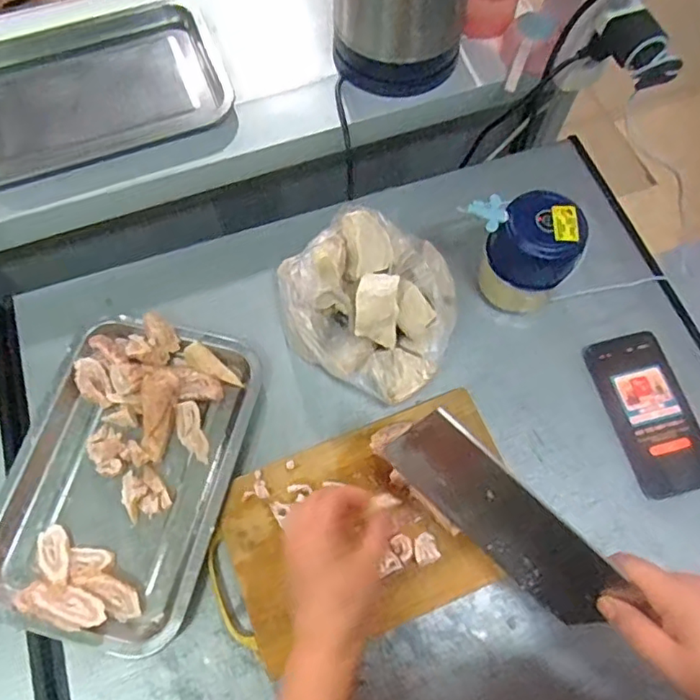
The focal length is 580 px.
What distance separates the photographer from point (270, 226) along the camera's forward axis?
29.43 inches

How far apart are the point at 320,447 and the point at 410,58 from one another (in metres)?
0.452

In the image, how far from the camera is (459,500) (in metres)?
0.446

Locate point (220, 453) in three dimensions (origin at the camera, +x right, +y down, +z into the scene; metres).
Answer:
(-0.131, 0.104, 0.581)

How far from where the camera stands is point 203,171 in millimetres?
709

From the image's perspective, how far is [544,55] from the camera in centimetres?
65.8

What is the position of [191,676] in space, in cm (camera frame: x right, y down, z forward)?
(-14.0, 29.0, 51.4)

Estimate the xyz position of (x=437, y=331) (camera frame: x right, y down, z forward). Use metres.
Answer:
(0.088, -0.018, 0.580)

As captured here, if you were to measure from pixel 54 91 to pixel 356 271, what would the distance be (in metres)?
0.440

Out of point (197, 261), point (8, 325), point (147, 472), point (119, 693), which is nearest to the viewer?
point (119, 693)

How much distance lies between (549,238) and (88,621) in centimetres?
54.1

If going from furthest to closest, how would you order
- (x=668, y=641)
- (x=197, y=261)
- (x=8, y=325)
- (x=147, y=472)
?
1. (x=197, y=261)
2. (x=8, y=325)
3. (x=147, y=472)
4. (x=668, y=641)

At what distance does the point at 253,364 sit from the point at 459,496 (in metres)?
0.263

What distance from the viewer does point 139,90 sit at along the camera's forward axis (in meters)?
0.695

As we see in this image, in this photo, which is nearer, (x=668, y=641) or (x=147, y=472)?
(x=668, y=641)

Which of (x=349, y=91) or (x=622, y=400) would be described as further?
(x=349, y=91)

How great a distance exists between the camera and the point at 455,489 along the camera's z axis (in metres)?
0.441

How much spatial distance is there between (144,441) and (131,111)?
1.284 ft

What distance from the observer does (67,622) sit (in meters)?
0.502

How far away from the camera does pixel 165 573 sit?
0.543 m

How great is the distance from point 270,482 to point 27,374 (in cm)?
29.4

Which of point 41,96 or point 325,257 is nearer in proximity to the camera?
point 325,257

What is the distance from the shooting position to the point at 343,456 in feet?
1.880
